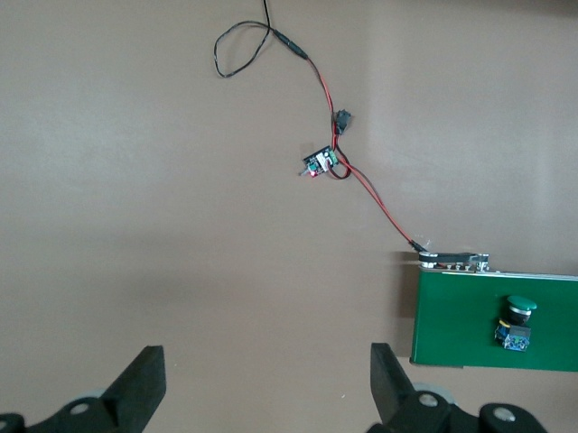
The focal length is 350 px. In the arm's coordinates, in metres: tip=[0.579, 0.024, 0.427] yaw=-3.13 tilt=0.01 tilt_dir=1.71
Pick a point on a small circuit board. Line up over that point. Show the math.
Small circuit board: at (320, 161)
Spot straight below the gripper: (285, 231)
Offset right in the picture ≈ 0.058 m
Offset up in the picture ≈ 0.115 m
Picture right, in the arm's axes = (cos(yaw), sin(yaw)) = (cos(-3.13), sin(-3.13)) = (-1.000, -0.012)
Picture up, in the arm's axes = (-sin(yaw), cos(yaw)) = (0.012, -1.000)
Move = offset right · picture right + offset up · picture up = 0.058 · (-1.000, -0.012) + 0.115 · (0.012, -1.000) = (-0.057, -0.116) m
Goal = tip + move = (0.579, 0.024) + (-0.057, -0.116) = (0.522, -0.092) m
Distance to move = √((-0.057)² + (-0.116)²) = 0.129 m
Lined up before the move (within 0.02 m)? 0.129 ≥ 0.02, so no
